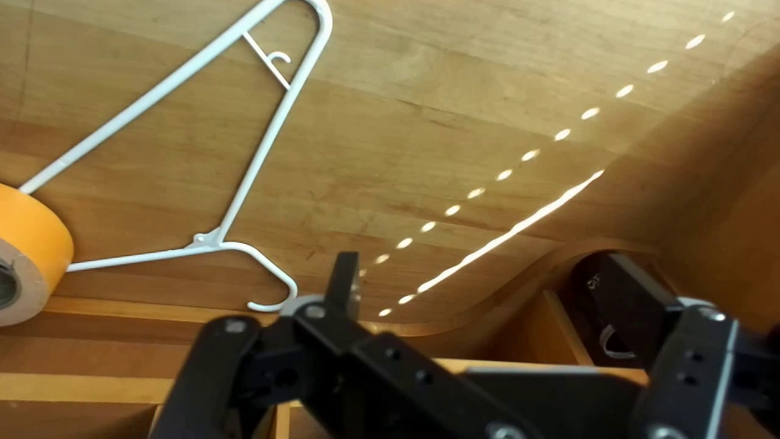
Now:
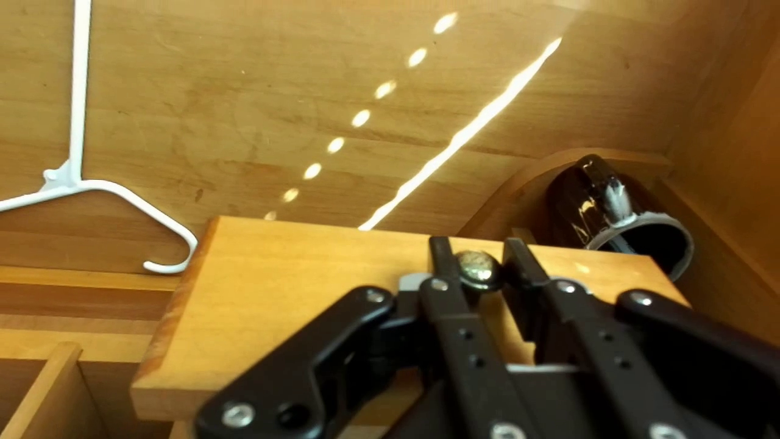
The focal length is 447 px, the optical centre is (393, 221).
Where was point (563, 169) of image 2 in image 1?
[588, 254]
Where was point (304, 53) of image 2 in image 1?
[425, 166]
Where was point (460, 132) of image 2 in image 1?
[520, 223]
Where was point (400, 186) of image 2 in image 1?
[466, 256]
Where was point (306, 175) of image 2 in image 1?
[399, 245]
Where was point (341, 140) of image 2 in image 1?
[433, 223]
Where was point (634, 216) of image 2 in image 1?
hidden
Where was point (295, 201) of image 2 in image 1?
[384, 262]
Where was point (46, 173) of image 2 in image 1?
[196, 236]
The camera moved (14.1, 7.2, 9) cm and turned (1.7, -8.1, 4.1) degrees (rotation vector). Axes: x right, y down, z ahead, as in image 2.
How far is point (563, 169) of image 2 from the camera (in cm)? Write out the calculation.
In image 1: (588, 254)
Lens distortion: small
With the camera's turn undone = (588, 254) rotated by (-1.7, 8.1, -4.1) degrees = (672, 253)
Disparity in x = 672 - 563 = 109 px
Pixels from centre = 672 - 393 = 279 px
Depth = (focal length · move right - pixels from centre · move ahead) / disparity = (447 · 14.1 - 279 · 9) / 109 = (6302.7 - 2511) / 109 = 3791.7 / 109 = 34.8 cm
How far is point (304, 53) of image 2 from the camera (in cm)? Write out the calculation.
In image 1: (425, 166)
Lens distortion: small
With the camera's turn undone = (425, 166) rotated by (-1.7, 8.1, -4.1) degrees = (486, 174)
Disparity in x = 486 - 304 = 182 px
Pixels from centre = 486 - 393 = 93 px
Depth = (focal length · move right - pixels from centre · move ahead) / disparity = (447 · 14.1 - 93 · 9) / 182 = (6302.7 - 837) / 182 = 5465.7 / 182 = 30.0 cm
